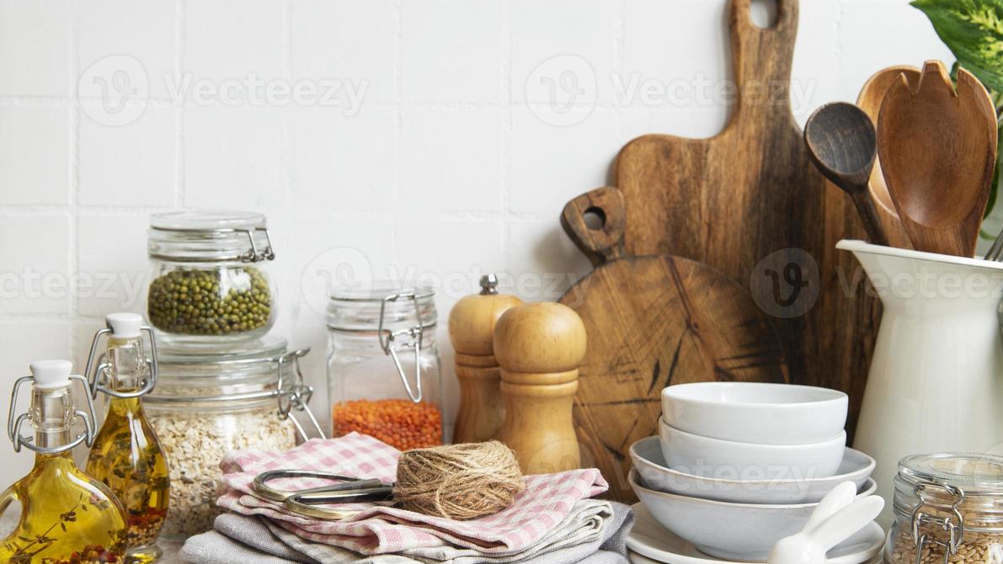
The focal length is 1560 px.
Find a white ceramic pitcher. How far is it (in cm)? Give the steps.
Position in the image: (936, 359)
Edges: (888, 524), (937, 255)
Size in the image = sqrt((937 - 888)^2 + (524 - 255)^2) = 273 px
Physical size ≈ 20.9 cm
Depth = focal length * physical size / size in the image = 1560 * 20.9 / 273 = 119.4 cm
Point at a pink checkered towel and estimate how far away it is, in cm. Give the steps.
Position in the image: (388, 518)
Edges: (224, 485), (603, 492)
Size in the image = sqrt((603 - 224)^2 + (492 - 485)^2) = 379 px
Physical size ≈ 26.7 cm
Depth = focal length * physical size / size in the image = 1560 * 26.7 / 379 = 109.9 cm
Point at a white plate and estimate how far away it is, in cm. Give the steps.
Position in the image: (696, 560)
Edges: (628, 544), (878, 553)
Size in the image = sqrt((878 - 628)^2 + (553 - 544)^2) = 250 px
Physical size ≈ 18.4 cm
Depth = focal length * physical size / size in the image = 1560 * 18.4 / 250 = 114.8 cm
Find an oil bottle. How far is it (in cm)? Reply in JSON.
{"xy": [130, 433], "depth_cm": 118.8}
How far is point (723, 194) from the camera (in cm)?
135.5
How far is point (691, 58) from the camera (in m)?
1.357
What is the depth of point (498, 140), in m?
1.357
